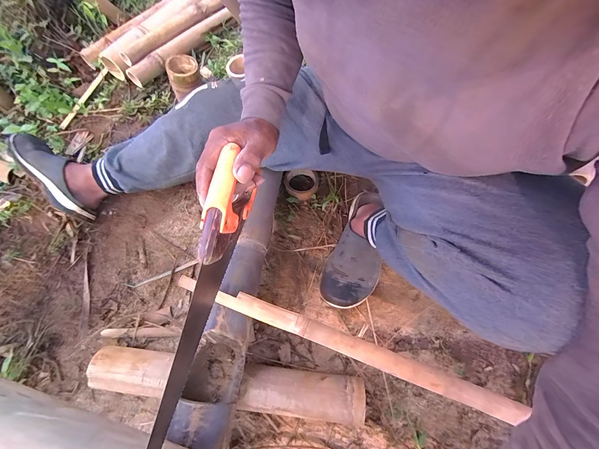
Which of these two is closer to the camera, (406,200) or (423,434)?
(406,200)

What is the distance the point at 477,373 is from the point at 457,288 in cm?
36.8

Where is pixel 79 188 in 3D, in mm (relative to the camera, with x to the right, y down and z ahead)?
(-520, -84, 640)

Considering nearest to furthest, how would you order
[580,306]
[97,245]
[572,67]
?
1. [572,67]
2. [580,306]
3. [97,245]

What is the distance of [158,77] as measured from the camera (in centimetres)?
85.0

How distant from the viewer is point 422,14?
0.169 m

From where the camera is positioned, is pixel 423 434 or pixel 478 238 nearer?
pixel 478 238

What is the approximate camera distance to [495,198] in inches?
9.72

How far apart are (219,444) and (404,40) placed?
1.649 feet

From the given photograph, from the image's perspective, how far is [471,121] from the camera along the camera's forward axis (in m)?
0.187

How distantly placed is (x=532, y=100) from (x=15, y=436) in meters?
0.564

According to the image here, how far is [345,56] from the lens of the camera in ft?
0.815

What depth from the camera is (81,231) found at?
668 millimetres

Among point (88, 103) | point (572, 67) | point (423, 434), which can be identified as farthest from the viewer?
point (88, 103)

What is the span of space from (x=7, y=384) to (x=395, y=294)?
61.6 centimetres

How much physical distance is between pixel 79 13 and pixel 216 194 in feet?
3.576

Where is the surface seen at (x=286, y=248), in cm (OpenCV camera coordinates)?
(-3.0, 5.5, 61.8)

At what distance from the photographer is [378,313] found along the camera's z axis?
1.799 feet

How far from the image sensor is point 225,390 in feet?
1.452

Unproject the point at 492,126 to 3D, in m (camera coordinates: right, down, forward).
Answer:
(0.125, -0.064, 0.176)

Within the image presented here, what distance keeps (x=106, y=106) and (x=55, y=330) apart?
642 millimetres

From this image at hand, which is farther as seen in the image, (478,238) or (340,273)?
(340,273)

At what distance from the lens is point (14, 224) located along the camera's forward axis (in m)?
0.679
